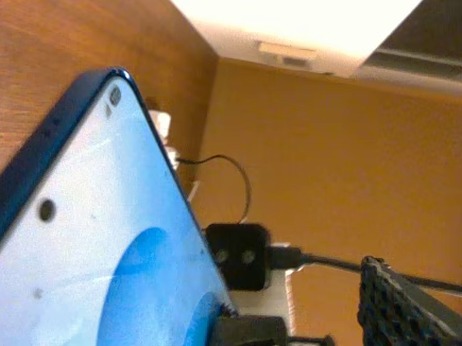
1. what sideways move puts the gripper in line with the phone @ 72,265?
0.028 metres to the left.
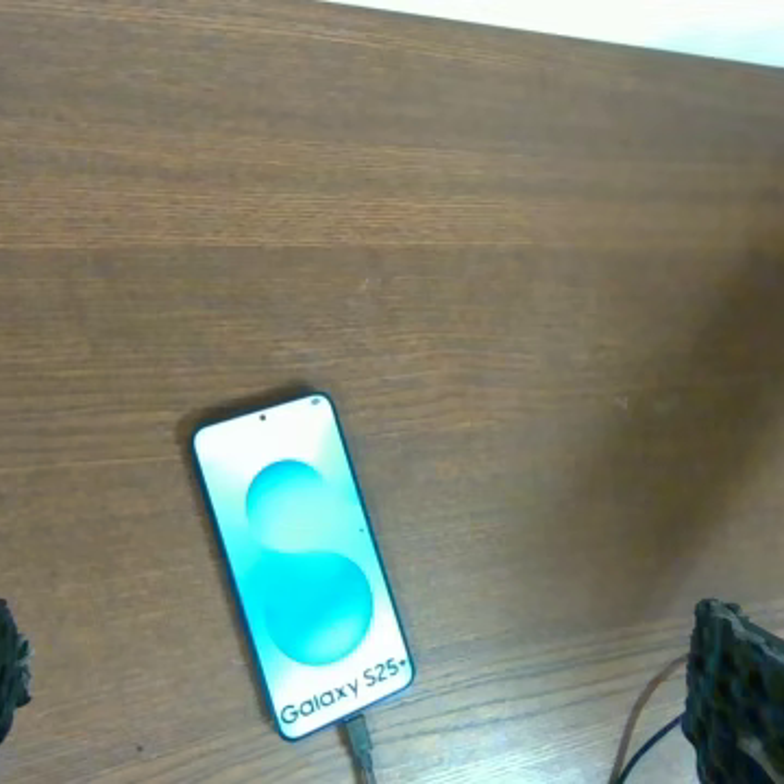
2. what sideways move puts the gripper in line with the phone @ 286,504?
0.040 metres to the left.
